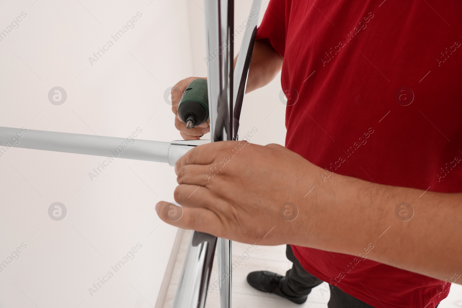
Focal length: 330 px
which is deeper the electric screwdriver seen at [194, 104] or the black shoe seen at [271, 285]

Looks like the black shoe.

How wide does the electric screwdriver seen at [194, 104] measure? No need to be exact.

Just about 4 centimetres.

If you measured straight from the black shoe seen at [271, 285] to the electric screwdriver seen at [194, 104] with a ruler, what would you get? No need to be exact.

Around 103 centimetres, point to point.

